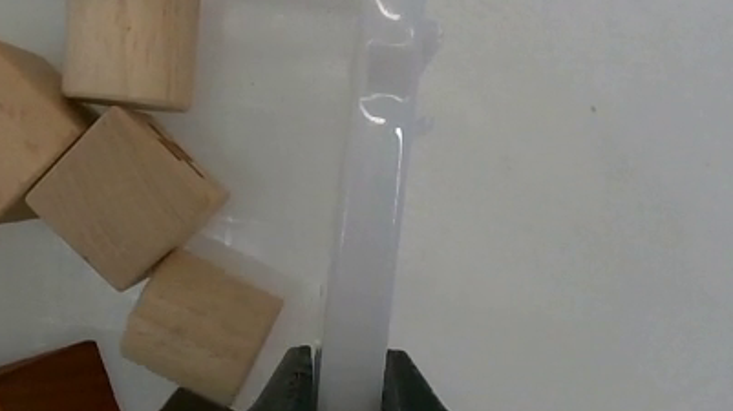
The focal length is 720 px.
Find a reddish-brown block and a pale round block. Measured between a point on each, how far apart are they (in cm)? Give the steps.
Reddish-brown block: pixel (41, 410), depth ≈ 18.8 cm
Pale round block: pixel (132, 33), depth ≈ 17.2 cm
Offset across the image ≈ 9.8 cm
Depth offset = 18.8 - 17.2 = 1.6 cm
Total distance = sqrt(offset across the image^2 + depth offset^2) = sqrt(9.8^2 + 1.6^2) = 9.9 cm
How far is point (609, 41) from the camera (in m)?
0.238
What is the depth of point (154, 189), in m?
0.177
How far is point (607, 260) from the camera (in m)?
0.253
